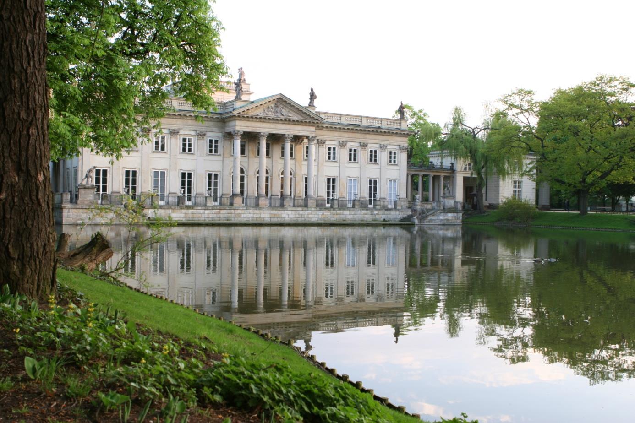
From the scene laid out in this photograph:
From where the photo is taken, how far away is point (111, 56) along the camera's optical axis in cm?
1625

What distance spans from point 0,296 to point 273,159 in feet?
167

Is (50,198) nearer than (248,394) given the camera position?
No

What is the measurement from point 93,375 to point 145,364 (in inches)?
17.1

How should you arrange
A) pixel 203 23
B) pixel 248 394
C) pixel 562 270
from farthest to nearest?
pixel 562 270
pixel 203 23
pixel 248 394

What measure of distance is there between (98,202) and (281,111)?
17.0m

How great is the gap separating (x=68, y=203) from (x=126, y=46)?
27.4 metres

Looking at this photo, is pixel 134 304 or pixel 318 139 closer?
pixel 134 304

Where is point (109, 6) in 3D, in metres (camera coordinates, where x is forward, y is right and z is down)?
(16.53, -5.36, -5.29)

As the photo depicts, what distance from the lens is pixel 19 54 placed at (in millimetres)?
6824

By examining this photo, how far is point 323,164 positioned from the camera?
59438 mm

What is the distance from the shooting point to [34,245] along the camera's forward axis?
23.1ft

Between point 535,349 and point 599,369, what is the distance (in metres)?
1.18

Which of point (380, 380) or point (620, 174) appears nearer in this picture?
point (380, 380)

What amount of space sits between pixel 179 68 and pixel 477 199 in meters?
57.2

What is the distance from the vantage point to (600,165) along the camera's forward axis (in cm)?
5475

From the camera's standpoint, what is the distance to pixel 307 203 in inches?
2173

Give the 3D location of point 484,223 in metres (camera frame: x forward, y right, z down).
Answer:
(65.62, 17.14, 1.20)

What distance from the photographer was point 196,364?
5801 millimetres

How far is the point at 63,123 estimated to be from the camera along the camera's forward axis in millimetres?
14352

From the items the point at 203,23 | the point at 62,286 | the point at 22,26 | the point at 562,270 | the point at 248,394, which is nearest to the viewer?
the point at 248,394

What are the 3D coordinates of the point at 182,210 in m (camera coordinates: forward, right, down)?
(47.25, -9.94, -0.08)

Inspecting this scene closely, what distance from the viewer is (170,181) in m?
52.1
